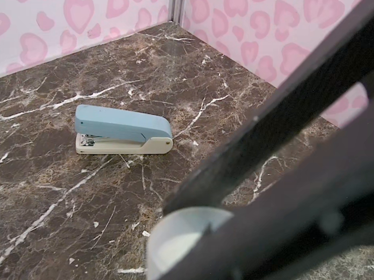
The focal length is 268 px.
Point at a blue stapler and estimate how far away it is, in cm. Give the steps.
Position in the image: (121, 130)
Edge pixels: (75, 129), (171, 130)
Apparent span = √((171 − 75)² + (130 − 129)²) = 96 px
Actual span ≈ 14.1 cm
Distance = focal length × actual span / apparent span = 268 × 14.1 / 96 = 39.4 cm
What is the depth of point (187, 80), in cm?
59.8
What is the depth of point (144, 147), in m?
0.437
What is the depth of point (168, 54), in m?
0.645
